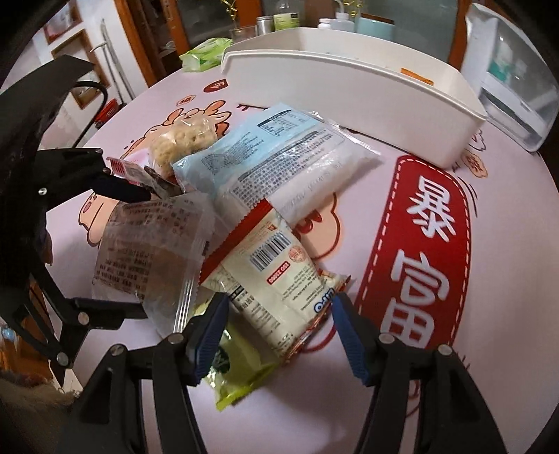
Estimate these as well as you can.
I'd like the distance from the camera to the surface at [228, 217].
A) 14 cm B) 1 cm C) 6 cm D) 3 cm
A
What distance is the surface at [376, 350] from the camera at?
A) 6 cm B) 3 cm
A
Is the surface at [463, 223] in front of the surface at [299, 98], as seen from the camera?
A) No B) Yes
B
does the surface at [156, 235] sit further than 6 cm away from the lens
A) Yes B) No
A
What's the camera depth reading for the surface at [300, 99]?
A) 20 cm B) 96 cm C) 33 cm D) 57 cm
A
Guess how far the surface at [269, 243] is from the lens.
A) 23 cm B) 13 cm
B
